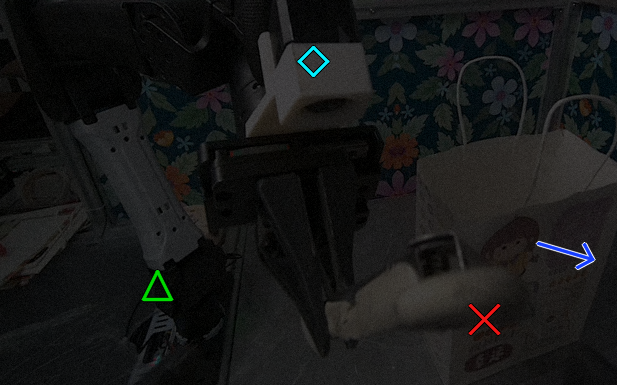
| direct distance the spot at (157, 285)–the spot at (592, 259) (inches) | 21.4 |
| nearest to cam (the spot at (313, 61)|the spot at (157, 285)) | spot at (313, 61) |
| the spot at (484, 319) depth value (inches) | 3.1 |
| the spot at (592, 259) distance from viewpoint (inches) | 15.7 |
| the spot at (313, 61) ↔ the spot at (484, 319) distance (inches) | 3.8 |
